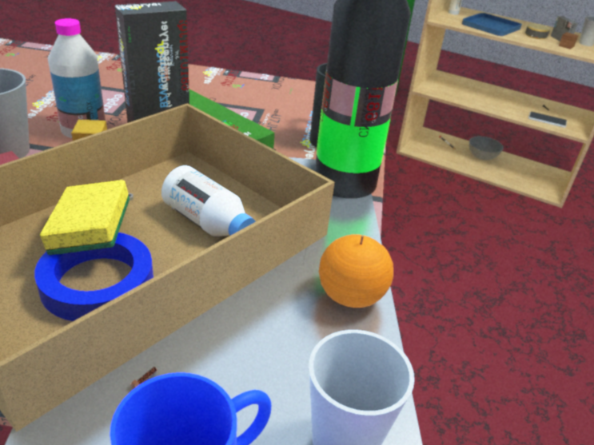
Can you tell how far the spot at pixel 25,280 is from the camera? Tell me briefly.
Close to 22.4 inches.
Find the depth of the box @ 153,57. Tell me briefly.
29.6 inches or so.
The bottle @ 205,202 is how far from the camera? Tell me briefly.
Around 24.6 inches.
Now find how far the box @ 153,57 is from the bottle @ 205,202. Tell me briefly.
Approximately 10.0 inches.
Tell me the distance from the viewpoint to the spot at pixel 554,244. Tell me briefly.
Roughly 83.4 inches from the viewpoint.
